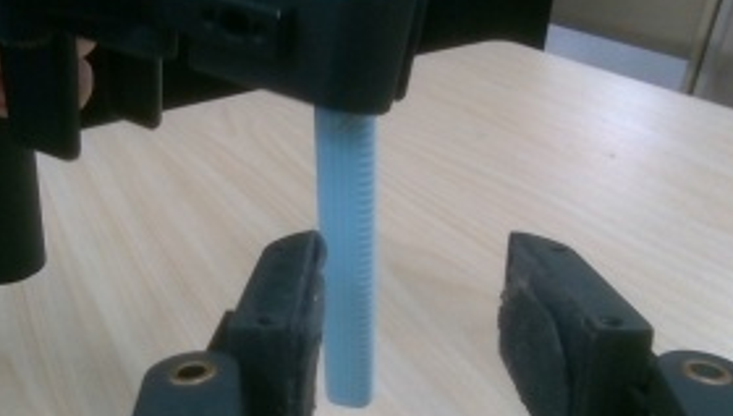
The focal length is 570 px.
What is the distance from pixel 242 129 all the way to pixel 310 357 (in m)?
0.385

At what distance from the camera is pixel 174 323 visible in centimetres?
25.6

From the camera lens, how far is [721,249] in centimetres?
29.8

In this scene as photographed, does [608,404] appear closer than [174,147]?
Yes

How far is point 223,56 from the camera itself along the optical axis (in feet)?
0.353

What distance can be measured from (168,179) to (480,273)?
0.702 ft

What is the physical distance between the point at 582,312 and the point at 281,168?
0.324m

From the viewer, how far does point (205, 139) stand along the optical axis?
426 millimetres

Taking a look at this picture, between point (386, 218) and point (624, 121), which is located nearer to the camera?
point (386, 218)

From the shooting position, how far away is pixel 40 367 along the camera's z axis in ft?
0.766

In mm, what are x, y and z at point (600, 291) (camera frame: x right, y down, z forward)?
(33, 12, 79)

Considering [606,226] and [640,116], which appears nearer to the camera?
[606,226]

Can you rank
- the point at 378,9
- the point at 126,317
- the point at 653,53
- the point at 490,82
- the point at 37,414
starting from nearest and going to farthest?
1. the point at 378,9
2. the point at 37,414
3. the point at 126,317
4. the point at 490,82
5. the point at 653,53

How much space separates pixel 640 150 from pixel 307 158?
0.231 m

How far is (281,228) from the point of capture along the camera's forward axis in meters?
0.322

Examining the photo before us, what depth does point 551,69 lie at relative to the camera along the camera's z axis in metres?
0.551

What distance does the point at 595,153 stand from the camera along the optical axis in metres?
0.398

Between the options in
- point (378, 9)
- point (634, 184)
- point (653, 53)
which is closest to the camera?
point (378, 9)

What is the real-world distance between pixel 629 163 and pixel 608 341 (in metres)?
0.350

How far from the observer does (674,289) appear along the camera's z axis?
0.271 metres

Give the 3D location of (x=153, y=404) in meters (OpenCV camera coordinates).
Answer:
(-0.022, 0.021, 0.058)

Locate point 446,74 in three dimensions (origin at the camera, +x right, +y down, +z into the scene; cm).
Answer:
(7.5, -12.4, 53.9)

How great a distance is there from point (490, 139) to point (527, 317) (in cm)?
34.2
